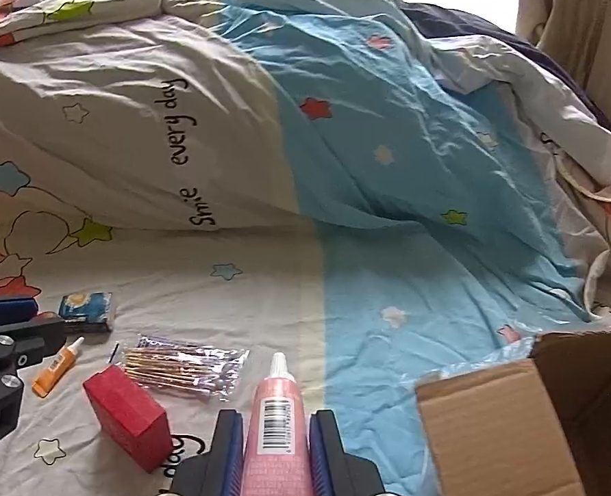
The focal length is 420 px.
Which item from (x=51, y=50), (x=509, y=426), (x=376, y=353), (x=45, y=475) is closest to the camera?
(x=509, y=426)

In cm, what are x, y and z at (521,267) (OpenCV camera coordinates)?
(29.0, 1.6, 51.2)

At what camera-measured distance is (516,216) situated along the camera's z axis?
1.660 feet

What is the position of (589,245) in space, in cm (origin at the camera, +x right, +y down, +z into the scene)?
(39.1, -2.1, 48.4)

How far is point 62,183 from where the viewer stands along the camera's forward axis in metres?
0.475

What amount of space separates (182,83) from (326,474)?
47.6 cm

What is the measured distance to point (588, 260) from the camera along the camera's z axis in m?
0.486

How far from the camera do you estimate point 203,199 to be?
19.59 inches

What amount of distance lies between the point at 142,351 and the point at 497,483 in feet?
1.123

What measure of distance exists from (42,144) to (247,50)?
284 mm

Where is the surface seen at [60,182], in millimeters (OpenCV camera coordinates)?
(-311, -96, 474)

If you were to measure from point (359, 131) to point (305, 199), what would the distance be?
106 mm

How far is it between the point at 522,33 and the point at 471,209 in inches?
40.29

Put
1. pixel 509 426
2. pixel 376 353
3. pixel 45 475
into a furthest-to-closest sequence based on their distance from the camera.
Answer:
pixel 376 353 > pixel 45 475 > pixel 509 426

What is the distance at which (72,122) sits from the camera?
1.471 ft

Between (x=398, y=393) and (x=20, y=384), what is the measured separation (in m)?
0.343

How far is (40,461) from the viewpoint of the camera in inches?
11.36

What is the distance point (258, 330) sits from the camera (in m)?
0.428

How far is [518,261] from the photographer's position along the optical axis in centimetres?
51.5

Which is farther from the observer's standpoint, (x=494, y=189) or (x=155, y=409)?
(x=494, y=189)

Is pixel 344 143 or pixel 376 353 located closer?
pixel 376 353

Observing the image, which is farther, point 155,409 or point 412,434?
point 412,434

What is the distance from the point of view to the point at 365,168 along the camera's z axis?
49.5 centimetres
